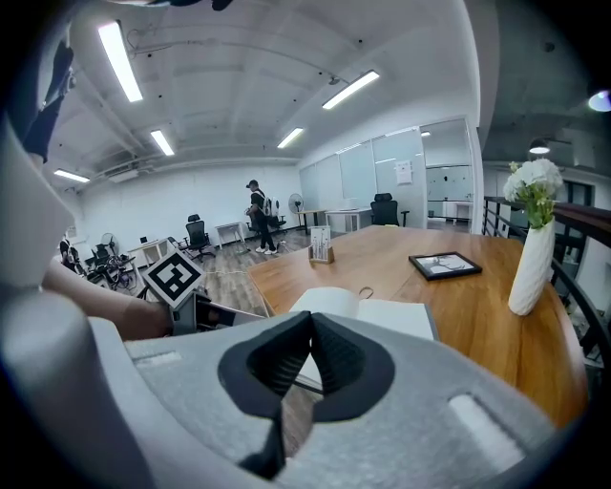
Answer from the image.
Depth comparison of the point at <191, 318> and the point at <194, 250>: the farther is the point at <194, 250>.
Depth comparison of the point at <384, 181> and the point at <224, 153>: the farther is the point at <224, 153>.
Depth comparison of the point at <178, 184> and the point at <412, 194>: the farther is the point at <178, 184>.
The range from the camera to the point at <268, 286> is 0.46m.
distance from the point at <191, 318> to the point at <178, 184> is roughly 5.76m
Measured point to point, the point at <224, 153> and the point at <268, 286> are 5.49m apart.
